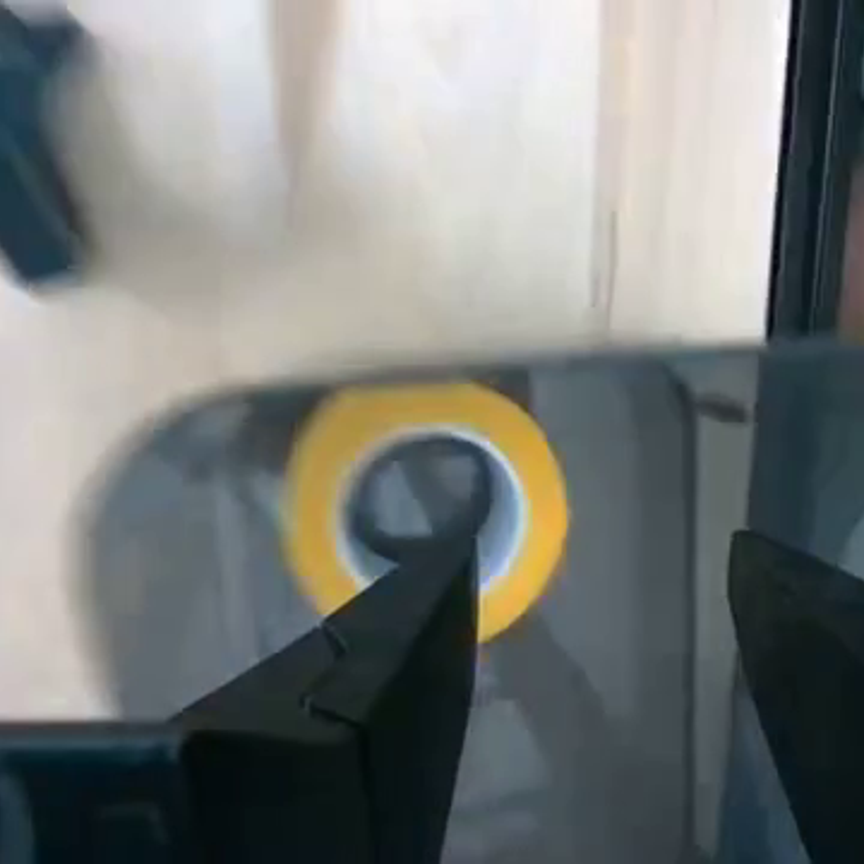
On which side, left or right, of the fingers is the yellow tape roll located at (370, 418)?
left
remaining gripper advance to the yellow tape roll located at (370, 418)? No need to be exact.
about 8 cm
